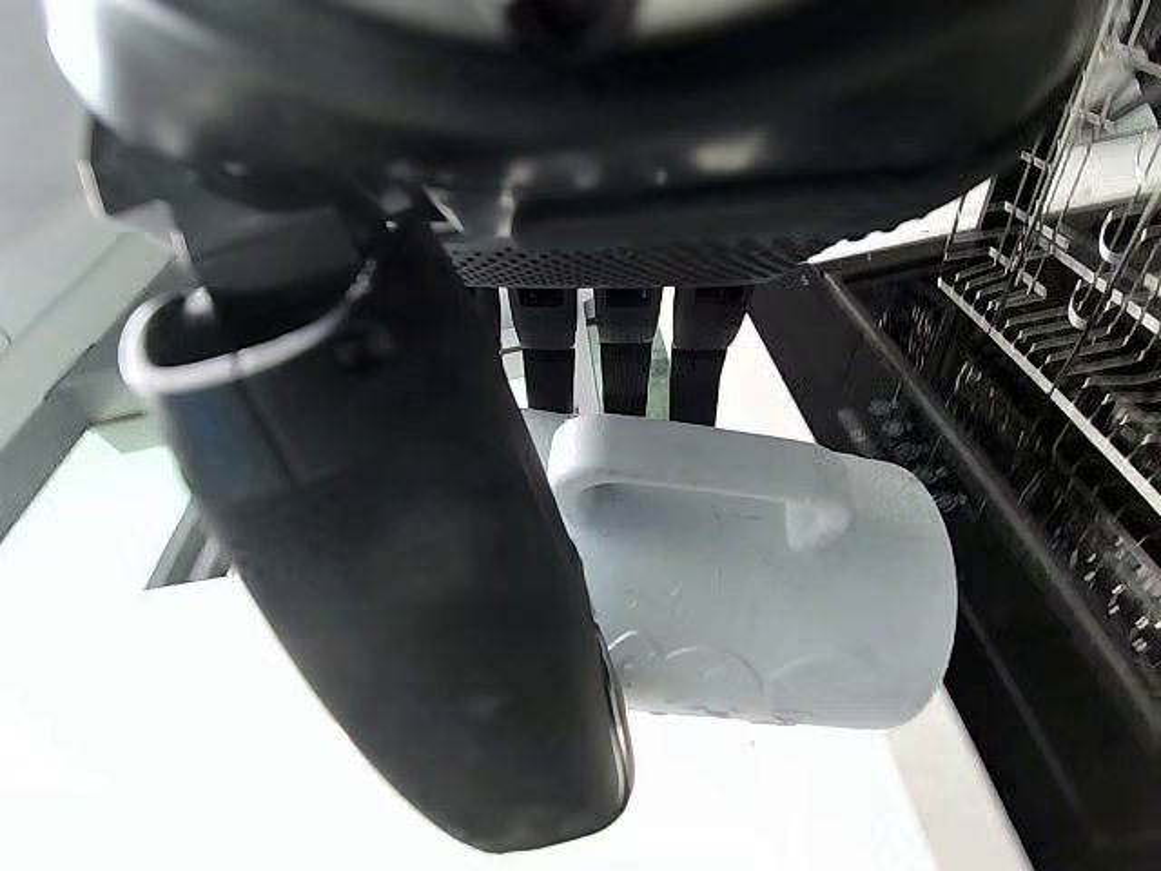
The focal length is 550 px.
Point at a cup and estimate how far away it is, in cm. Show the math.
Position in the image: (762, 579)
Edge pixels: (735, 717), (761, 433)
Size in pixels = √((761 − 735)² + (717 − 433)²) = 285 px
Physical size ≈ 5.8 cm
Depth = focal length × physical size / size in pixels = 550 × 5.8 / 285 = 11.2 cm
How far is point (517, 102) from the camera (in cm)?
4.2
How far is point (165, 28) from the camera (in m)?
0.04
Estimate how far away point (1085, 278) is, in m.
0.51
